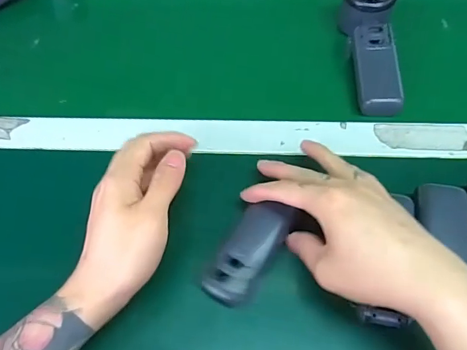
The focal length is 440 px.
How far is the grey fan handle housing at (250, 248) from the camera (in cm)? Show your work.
Endpoints: (279, 203), (216, 301)
Real size ≈ 9.5 cm
Size in the image = √((279 − 216)² + (301 − 203)²) = 117 px
Depth = focal length × real size / size in the image = 440 × 9.5 / 117 = 35.7 cm
